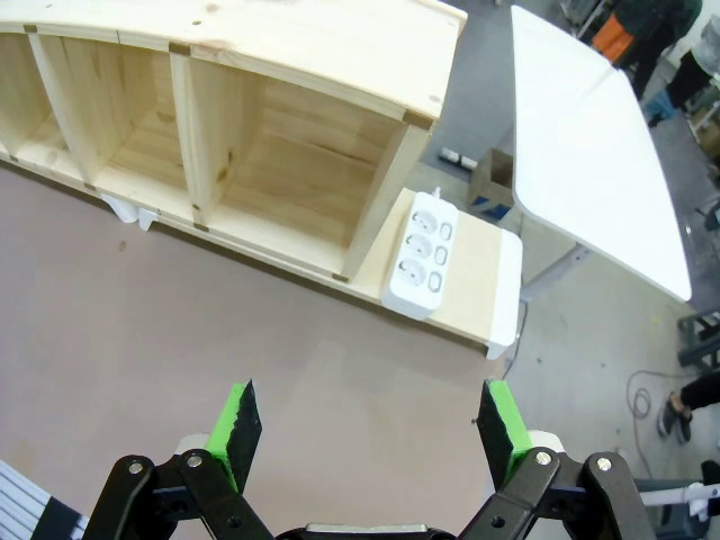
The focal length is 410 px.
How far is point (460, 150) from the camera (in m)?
2.11
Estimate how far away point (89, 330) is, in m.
0.45
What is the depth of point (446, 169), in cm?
204.0
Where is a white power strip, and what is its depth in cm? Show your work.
Location: (419, 272)
Endpoints: (399, 245), (449, 260)
Apparent span = √((449 - 399)² + (260 - 245)²) = 52 px
Actual span ≈ 6.9 cm
Depth = focal length · actual span / apparent span = 410 · 6.9 / 52 = 54.4 cm
